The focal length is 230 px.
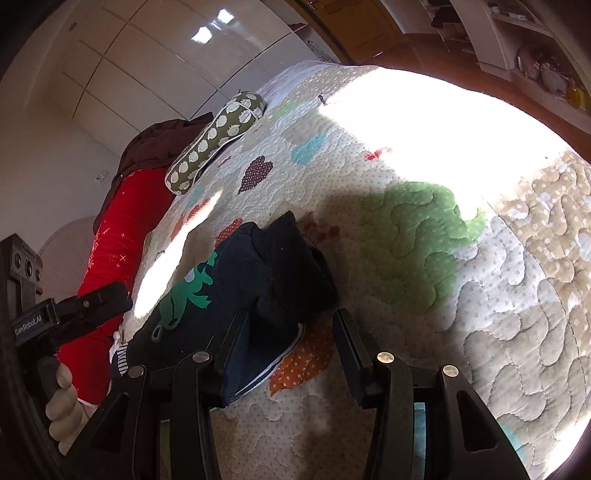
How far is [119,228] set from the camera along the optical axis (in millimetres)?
615

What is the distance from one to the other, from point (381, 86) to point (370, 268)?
23.8 centimetres

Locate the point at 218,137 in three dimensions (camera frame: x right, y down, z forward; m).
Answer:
(-0.203, -0.328, 0.553)

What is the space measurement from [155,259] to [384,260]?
603 millimetres

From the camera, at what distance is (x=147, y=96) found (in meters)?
1.410

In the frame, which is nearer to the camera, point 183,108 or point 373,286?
point 373,286

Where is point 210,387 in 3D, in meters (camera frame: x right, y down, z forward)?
(-0.028, 0.046, 0.065)

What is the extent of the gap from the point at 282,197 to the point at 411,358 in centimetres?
18.7

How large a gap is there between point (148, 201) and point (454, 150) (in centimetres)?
92.1

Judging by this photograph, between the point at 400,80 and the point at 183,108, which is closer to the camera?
the point at 400,80

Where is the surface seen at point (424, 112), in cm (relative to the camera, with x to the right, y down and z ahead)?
(11.7, -12.4, 14.5)

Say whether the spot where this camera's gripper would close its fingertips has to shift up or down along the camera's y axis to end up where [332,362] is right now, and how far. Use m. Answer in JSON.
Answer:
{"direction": "down", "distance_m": 0.022}

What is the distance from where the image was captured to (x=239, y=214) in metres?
0.287

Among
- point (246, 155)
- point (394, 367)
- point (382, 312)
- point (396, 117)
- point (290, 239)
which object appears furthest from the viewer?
point (246, 155)

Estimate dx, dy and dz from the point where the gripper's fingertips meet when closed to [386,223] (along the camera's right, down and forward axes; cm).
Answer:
(5.8, -5.6, 0.2)

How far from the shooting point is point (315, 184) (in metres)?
0.197

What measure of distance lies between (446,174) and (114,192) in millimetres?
1027

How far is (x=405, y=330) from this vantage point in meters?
0.094

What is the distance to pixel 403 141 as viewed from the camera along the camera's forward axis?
0.487 ft

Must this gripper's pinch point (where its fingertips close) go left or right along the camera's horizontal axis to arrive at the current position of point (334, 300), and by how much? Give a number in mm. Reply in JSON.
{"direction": "right", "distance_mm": 23}

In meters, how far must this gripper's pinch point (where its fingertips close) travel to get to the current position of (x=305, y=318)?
0.008

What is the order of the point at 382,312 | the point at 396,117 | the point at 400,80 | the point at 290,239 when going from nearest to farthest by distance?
1. the point at 382,312
2. the point at 290,239
3. the point at 396,117
4. the point at 400,80

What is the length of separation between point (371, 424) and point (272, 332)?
3.01 inches

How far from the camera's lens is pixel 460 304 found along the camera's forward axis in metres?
0.081

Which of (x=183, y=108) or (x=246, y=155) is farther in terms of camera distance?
(x=183, y=108)

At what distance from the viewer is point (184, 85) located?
143.3 cm

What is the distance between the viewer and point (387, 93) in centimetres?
19.0
